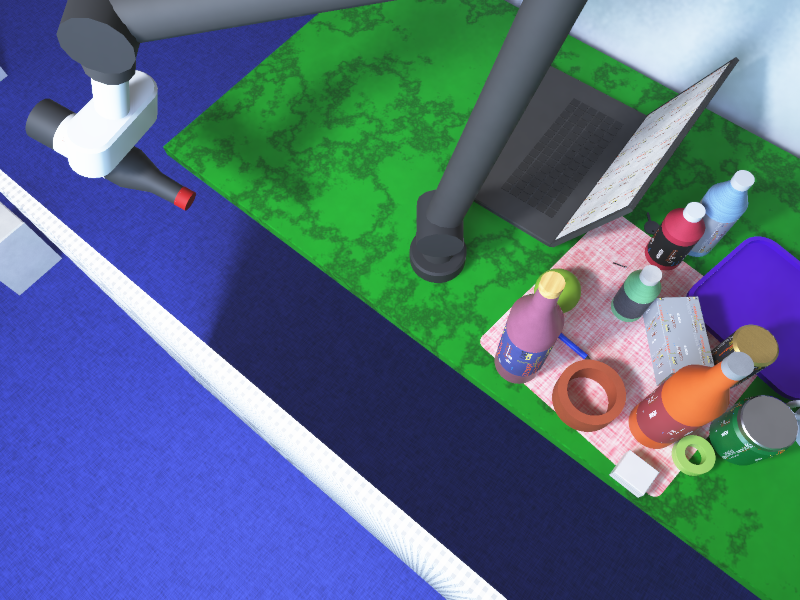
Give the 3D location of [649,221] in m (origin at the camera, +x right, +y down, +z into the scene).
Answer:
(0.453, -0.143, 1.167)

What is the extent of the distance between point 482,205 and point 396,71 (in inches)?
14.53

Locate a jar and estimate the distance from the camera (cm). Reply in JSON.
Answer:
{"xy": [754, 430], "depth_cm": 90.4}

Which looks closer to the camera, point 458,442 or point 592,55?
point 592,55

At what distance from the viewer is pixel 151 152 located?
234.0 cm

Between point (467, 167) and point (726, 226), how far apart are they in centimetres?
48.3

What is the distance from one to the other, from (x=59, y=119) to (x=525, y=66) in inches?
24.49

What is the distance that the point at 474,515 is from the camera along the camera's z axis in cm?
179.8

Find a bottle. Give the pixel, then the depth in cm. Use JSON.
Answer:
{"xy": [687, 401], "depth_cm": 82.7}

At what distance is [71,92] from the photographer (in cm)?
246.6

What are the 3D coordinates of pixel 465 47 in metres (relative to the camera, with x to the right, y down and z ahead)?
(0.138, -0.533, 1.355)

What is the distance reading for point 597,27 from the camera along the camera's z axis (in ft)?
4.39

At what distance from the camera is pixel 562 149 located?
1225mm

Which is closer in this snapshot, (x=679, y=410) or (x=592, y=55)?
(x=679, y=410)

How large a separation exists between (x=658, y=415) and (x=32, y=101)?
2.52m

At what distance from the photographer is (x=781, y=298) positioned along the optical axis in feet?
3.60

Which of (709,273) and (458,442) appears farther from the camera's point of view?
(458,442)

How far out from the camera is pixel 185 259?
2.15 m

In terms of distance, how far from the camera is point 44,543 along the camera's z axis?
1.79 meters
